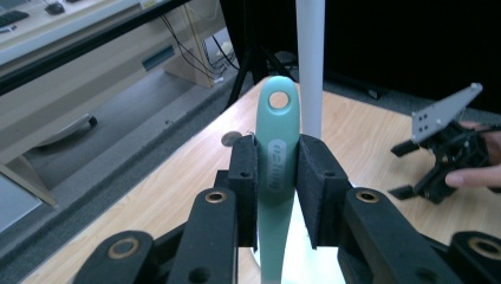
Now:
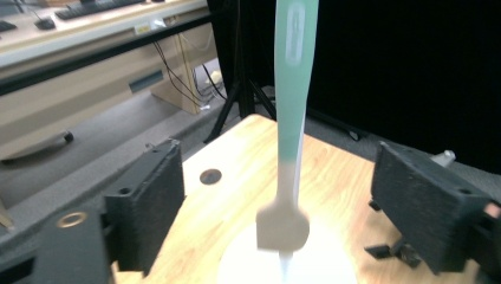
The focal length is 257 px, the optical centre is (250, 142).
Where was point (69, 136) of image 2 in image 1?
[92, 120]
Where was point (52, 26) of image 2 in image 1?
[61, 10]
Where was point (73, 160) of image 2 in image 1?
[100, 142]
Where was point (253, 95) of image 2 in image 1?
[266, 62]
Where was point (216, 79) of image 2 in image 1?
[227, 50]
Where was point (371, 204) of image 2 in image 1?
[395, 150]
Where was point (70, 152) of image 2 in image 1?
[96, 134]
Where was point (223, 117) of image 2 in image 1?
[238, 88]
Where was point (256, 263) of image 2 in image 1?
hidden
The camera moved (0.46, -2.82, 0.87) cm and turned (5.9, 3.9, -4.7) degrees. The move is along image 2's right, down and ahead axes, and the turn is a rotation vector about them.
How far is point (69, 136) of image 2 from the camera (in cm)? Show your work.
In image 1: (92, 120)
Lens distortion: small
With the camera's turn undone = (92, 120) rotated by (-5.9, -3.9, 4.7) degrees = (69, 132)
Shift in y = 132 - 136 = -4 px, too small to triangulate
Depth ≈ 166.5 cm
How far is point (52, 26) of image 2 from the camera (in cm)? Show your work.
In image 1: (61, 10)
Lens distortion: small
With the camera's turn undone = (61, 10) rotated by (-5.9, -3.9, 4.7) degrees = (54, 21)
Shift in y = 21 - 26 = -5 px, too small to triangulate
Depth ≈ 110.2 cm
